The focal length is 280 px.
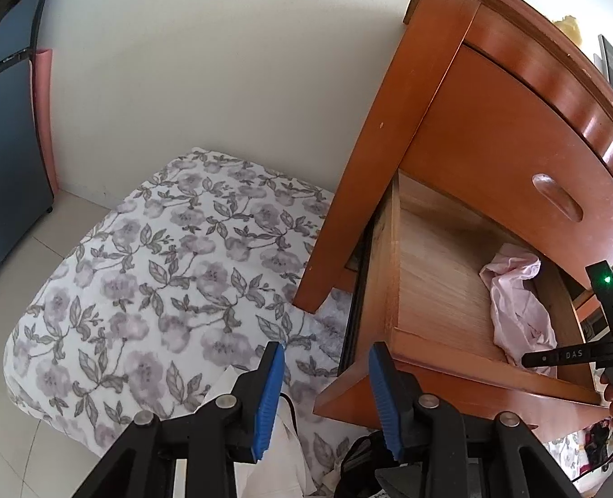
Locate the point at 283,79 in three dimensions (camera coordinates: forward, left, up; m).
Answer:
(0.560, 0.059, 0.398)

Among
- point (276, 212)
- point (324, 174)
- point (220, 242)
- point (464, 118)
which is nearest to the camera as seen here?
point (464, 118)

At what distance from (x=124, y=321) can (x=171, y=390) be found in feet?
0.430

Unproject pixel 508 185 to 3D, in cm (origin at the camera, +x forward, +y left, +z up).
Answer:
(23.0, -20.9, 7.4)

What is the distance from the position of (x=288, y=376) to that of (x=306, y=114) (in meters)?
0.558

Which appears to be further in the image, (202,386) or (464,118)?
(202,386)

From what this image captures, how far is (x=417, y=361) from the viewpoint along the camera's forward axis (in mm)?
121

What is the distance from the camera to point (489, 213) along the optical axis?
258mm

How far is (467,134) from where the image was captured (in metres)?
0.215

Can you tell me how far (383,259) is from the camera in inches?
9.00

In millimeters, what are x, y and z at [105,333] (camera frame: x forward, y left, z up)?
(317, 302, -115)

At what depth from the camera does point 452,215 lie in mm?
382

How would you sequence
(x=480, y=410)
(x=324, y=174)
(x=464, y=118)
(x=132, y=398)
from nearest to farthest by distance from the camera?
(x=480, y=410), (x=464, y=118), (x=132, y=398), (x=324, y=174)

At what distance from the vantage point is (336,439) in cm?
30.4

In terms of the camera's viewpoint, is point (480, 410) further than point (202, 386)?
No

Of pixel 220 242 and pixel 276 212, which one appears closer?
pixel 220 242

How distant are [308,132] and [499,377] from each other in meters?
0.636

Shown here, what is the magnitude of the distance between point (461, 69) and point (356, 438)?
44.7 centimetres

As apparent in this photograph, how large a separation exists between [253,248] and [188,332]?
0.656ft

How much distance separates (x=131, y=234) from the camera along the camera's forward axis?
45.1 centimetres

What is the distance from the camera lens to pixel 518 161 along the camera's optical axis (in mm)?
209

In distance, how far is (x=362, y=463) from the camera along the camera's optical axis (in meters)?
0.255

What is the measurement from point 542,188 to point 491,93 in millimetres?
120
